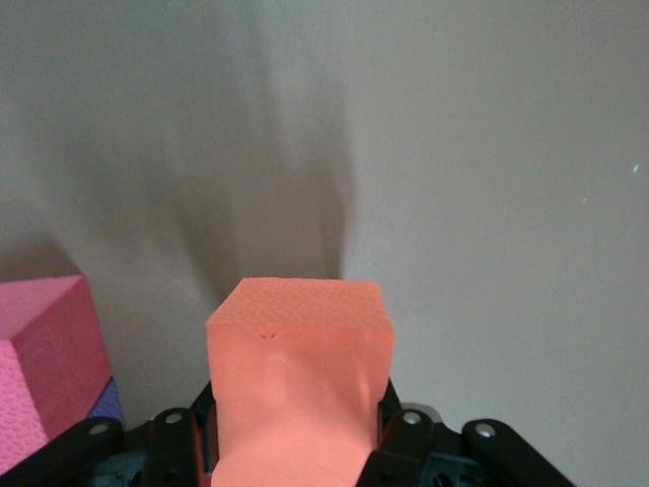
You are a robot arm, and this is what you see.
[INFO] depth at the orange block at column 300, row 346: 121 millimetres.
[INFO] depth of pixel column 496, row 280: 230 millimetres.
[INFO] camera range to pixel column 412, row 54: 186 millimetres.
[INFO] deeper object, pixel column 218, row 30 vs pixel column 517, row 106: Pixel column 517, row 106.
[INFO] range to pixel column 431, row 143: 201 millimetres.
